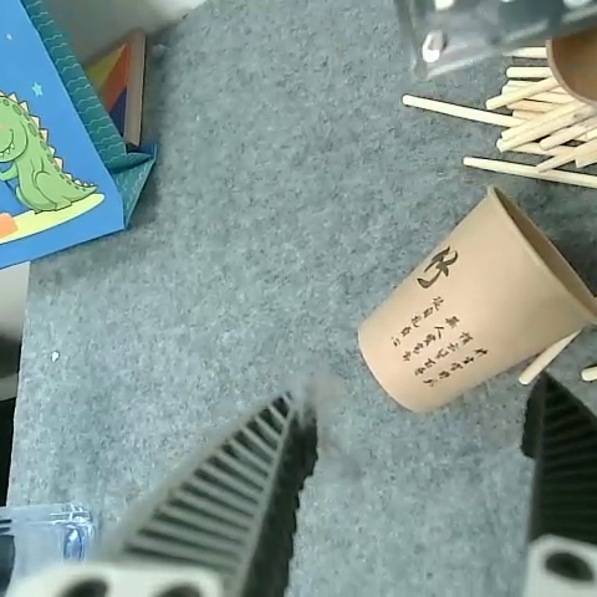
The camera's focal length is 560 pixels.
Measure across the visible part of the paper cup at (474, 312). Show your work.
Physical size ≈ 10.4 cm
Edge pixels: (384, 387), (554, 247)
Size in the image = √((554 - 384)² + (387 - 247)²) = 220 px
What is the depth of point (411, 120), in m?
0.34
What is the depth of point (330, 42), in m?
0.39
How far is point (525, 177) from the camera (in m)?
0.29
